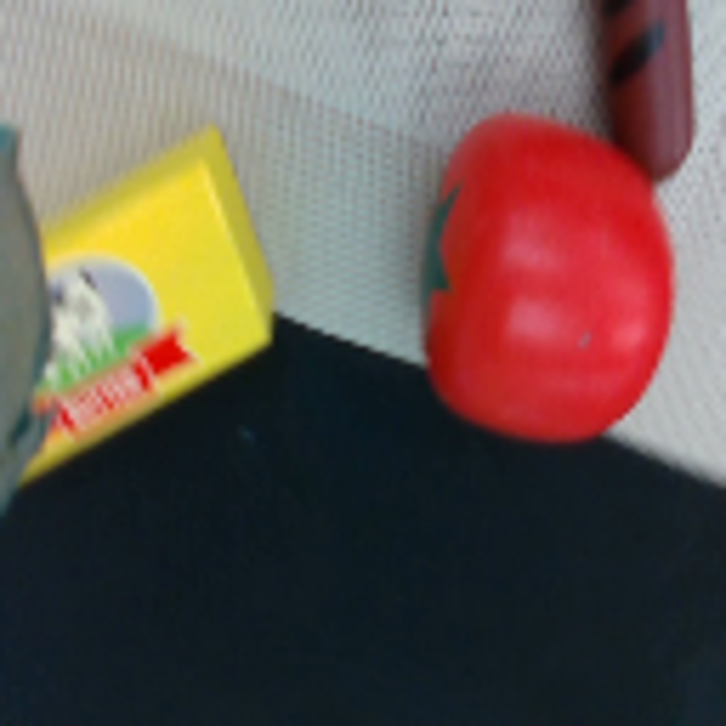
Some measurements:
Seen from the camera, the yellow block at (144, 297) lies at a depth of 16.6 centimetres.
The distance between the lens and the spot at (337, 93) is 16.6 centimetres.
Measured from the camera, the brown sausage at (649, 70) is 15.6 centimetres away.
The spot at (484, 76) is at a depth of 16.5 centimetres.
Measured from the camera, the closer of the red tomato at (553, 275) and the spot at (399, 507) is the red tomato at (553, 275).
The distance of the spot at (337, 93) from the red tomato at (553, 275) is about 6.1 centimetres.
